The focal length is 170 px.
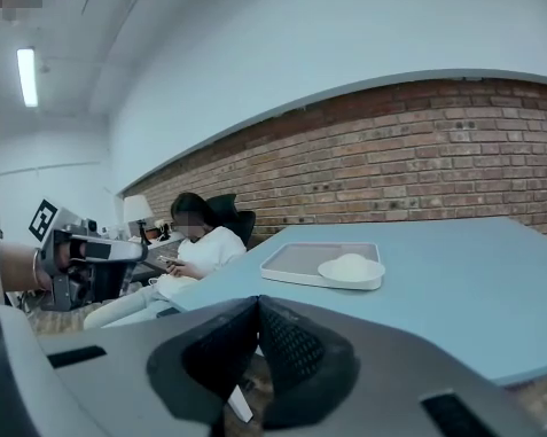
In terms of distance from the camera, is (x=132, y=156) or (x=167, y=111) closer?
(x=167, y=111)

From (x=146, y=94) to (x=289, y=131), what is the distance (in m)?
1.86

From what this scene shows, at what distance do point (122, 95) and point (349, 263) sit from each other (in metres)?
3.57

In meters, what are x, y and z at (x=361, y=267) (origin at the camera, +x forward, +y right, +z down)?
(0.395, 0.215, 0.120)

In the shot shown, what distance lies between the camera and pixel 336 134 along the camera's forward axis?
2.791ft

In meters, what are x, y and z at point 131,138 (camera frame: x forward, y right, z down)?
(1.768, -1.904, -1.076)

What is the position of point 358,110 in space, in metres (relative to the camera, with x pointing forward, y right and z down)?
(0.764, 0.447, -0.551)

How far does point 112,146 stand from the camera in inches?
88.33

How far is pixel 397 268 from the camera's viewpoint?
0.40 metres

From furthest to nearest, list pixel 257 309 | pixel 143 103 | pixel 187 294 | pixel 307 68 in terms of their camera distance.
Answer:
pixel 143 103 → pixel 307 68 → pixel 187 294 → pixel 257 309

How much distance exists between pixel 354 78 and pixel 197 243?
1.14 meters

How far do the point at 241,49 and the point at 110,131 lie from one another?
3.22 meters

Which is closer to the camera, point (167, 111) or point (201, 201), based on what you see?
point (201, 201)

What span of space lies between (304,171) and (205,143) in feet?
2.64

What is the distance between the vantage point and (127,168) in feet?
6.46

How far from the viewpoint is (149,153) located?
5.117 feet

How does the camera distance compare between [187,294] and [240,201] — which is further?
[240,201]

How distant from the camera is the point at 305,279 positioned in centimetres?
41.6

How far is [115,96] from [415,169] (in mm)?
4160

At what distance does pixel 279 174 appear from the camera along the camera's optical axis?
1064 mm

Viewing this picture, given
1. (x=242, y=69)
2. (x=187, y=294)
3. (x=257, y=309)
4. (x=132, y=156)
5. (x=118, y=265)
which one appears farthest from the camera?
(x=132, y=156)

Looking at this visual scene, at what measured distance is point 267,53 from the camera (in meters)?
0.76

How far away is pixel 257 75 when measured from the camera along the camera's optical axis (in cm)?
82.7
